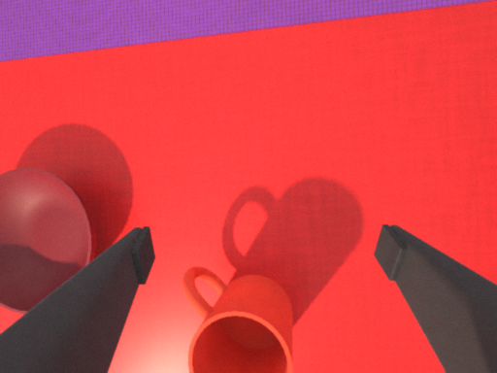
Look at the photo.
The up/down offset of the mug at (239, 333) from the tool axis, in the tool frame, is eighteen centimetres down.
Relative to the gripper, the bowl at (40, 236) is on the left.
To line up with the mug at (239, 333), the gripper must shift left.
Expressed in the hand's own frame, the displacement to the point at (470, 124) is nineteen centimetres to the right, zero centimetres up and fifteen centimetres forward.
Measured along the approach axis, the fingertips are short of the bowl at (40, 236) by seventeen centimetres.
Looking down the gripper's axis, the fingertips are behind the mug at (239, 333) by nine centimetres.
